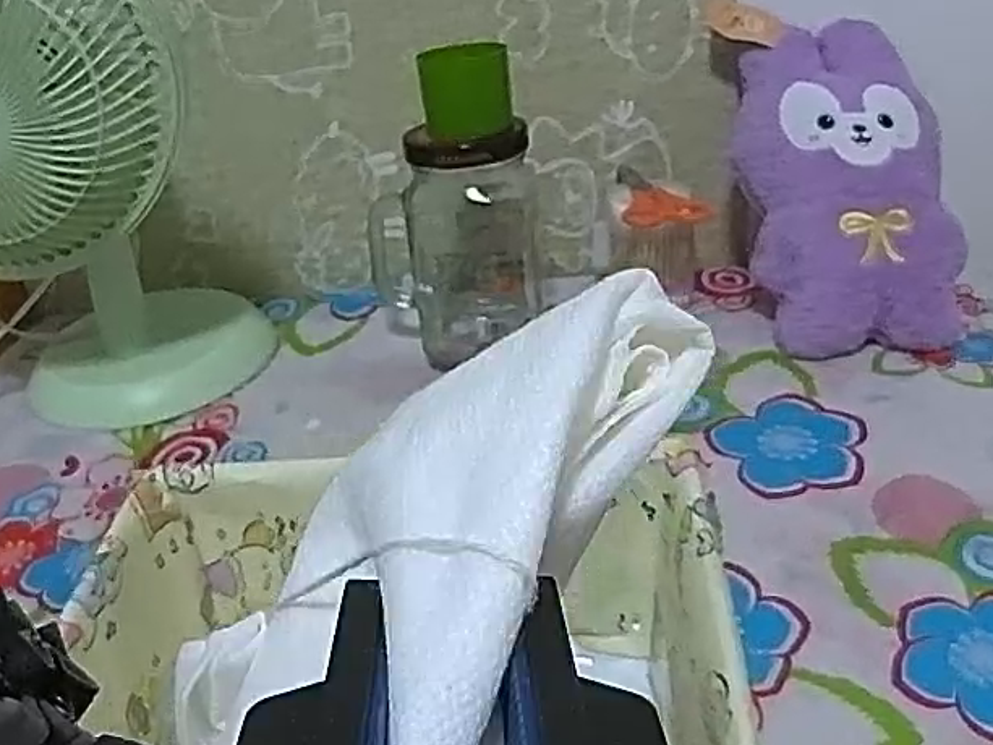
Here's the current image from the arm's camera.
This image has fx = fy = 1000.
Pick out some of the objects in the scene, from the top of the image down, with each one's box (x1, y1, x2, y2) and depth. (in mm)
- purple plush toy: [731, 19, 967, 358]; 551 mm
- glass jar: [369, 123, 543, 369]; 566 mm
- clear plastic container: [599, 168, 710, 300]; 598 mm

